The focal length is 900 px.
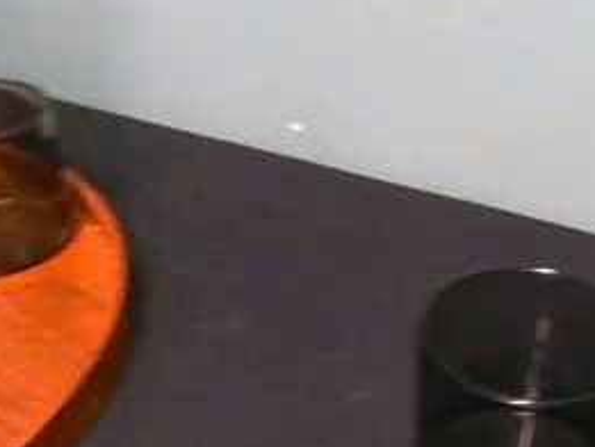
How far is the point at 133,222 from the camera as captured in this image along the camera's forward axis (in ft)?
1.46

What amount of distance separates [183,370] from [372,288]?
0.297ft

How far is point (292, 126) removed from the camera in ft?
1.64

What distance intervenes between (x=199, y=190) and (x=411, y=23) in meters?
0.13

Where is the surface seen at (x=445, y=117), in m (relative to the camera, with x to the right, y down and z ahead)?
(0.074, -0.052, 0.448)

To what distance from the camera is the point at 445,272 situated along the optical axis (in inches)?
15.50

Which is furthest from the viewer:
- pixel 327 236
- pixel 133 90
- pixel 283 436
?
pixel 133 90

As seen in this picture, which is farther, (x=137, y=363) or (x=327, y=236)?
(x=327, y=236)

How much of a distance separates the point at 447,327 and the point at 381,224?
16.5 centimetres

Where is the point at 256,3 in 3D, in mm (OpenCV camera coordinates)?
(-19, -110, 477)

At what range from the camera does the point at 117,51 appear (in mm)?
542

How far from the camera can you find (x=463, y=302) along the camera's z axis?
27.6 centimetres

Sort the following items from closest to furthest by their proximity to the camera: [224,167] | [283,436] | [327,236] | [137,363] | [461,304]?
[461,304] → [283,436] → [137,363] → [327,236] → [224,167]

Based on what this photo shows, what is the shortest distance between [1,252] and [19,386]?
7.6 cm

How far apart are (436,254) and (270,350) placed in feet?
0.33

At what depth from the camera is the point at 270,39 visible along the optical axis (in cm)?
48.3

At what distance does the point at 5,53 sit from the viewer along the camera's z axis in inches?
23.36

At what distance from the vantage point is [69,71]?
0.57 m

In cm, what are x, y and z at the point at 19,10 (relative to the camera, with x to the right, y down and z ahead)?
(-16.0, -12.3, 57.0)

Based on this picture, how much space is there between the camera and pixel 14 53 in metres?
0.59

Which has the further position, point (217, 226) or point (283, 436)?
point (217, 226)

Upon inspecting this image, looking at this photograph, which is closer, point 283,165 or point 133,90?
point 283,165

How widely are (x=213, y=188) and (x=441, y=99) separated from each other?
124 millimetres
